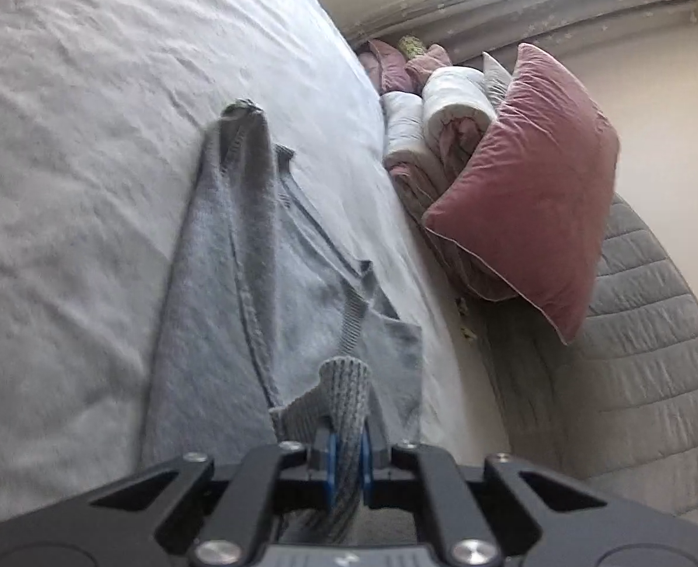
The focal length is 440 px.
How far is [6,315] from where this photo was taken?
107 mm

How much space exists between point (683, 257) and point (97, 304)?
145.2 centimetres

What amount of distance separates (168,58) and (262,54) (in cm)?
21.5

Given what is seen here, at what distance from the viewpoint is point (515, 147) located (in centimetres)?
78.6

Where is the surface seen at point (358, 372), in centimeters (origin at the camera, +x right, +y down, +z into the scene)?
(0.3, 3.0, 14.7)

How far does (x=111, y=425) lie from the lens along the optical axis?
5.15 inches

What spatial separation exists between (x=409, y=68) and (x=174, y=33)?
147.2 centimetres

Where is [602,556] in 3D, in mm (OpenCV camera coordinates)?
(42, 43, 52)

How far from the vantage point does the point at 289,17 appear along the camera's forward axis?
2.137 feet

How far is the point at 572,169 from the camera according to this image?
79.6 centimetres

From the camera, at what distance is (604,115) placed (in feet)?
3.063

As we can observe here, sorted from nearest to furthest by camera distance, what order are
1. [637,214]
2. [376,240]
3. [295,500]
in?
[295,500]
[376,240]
[637,214]

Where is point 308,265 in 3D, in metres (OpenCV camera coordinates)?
(-0.030, -0.013, 0.324)

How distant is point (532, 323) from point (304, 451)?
1.059 m

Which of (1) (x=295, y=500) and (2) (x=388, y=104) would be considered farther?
(2) (x=388, y=104)

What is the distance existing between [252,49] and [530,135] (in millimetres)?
599

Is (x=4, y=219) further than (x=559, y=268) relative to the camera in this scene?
No

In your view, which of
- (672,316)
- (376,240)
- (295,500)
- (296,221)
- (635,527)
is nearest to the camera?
(635,527)

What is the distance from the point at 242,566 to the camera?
57mm

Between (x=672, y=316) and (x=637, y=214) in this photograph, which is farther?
(x=637, y=214)

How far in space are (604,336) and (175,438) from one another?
108.1 centimetres

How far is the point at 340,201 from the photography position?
488 mm

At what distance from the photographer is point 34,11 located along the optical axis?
0.477 ft
